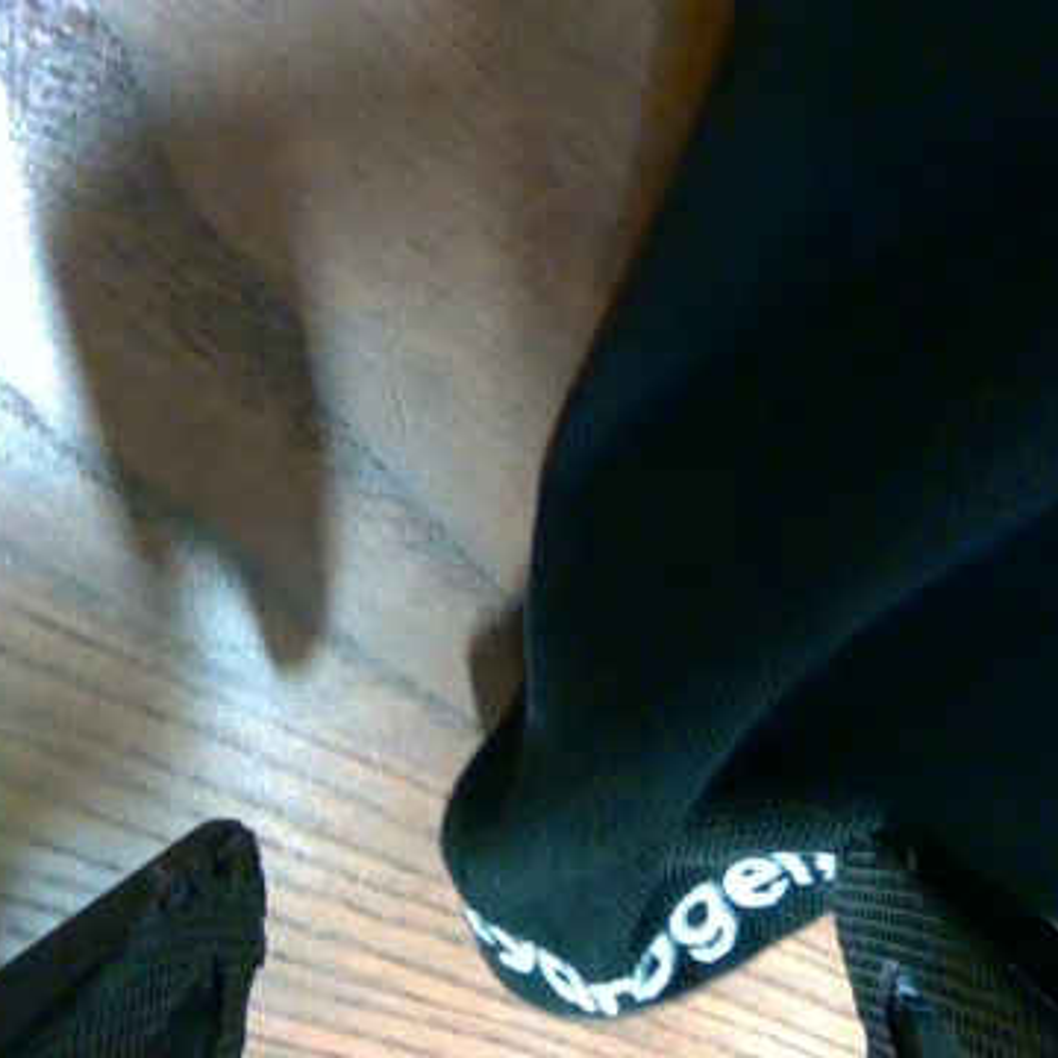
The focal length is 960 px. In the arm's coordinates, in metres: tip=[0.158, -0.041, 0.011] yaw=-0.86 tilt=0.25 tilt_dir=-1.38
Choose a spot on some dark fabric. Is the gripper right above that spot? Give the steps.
Dark fabric: at (1006, 577)
Going straight down, the gripper lands at: (544, 868)
Offset right in the picture ≈ 0.052 m
Offset up in the picture ≈ 0.022 m
Picture right, in the arm's axes = (cos(yaw), sin(yaw)) = (cos(-0.86), sin(-0.86)) = (0.652, -0.758)
Picture up, in the arm's axes = (-sin(yaw), cos(yaw)) = (0.758, 0.652)
Move = offset right × picture right + offset up × picture up = 0.052 × (0.652, -0.758) + 0.022 × (0.758, 0.652) = (0.051, -0.025) m
New position = tip + move = (0.158, -0.041) + (0.051, -0.025) = (0.209, -0.066) m
Length of the move = √(0.051² + (-0.025)²) = 0.057 m
Lined up (within 0.02 m)? 0.057 ≥ 0.02, so no
